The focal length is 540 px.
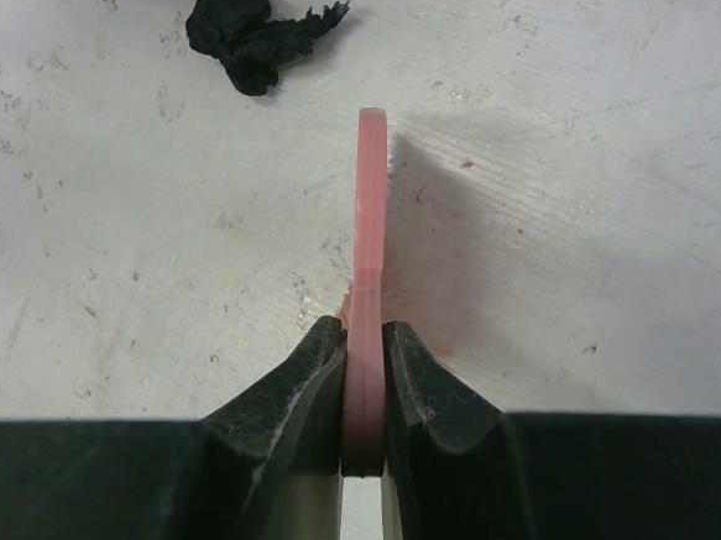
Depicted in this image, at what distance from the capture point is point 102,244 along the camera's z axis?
1.175 feet

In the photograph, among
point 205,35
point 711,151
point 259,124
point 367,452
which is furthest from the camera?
point 259,124

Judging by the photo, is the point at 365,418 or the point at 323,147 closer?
the point at 365,418

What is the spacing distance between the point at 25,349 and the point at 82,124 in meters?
0.16

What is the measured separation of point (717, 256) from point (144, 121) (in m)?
0.33

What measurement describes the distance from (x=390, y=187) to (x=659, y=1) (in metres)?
0.15

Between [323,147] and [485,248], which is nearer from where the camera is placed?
[485,248]

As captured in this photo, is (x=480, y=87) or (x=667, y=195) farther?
(x=480, y=87)

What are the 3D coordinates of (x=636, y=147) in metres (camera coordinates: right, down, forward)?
(0.126, -0.056, 0.240)

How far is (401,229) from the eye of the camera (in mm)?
281

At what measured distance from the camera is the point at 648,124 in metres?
0.24

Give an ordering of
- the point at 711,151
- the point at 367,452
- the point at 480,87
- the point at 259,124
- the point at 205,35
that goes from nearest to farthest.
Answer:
the point at 367,452 < the point at 711,151 < the point at 480,87 < the point at 205,35 < the point at 259,124

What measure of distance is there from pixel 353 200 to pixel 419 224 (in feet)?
0.13

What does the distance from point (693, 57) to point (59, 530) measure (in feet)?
0.93

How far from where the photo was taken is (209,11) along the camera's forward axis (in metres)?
0.30

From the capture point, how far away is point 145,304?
34.4 centimetres

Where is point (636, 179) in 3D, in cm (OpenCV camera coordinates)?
(12.5, -4.1, 23.9)

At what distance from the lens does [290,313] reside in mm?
305

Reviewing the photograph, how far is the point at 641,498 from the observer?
29mm

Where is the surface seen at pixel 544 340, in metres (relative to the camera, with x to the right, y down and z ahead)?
(0.088, 0.033, 0.253)

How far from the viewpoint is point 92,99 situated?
0.36 metres

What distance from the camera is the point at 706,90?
22.9 centimetres

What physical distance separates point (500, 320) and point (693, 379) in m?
0.09
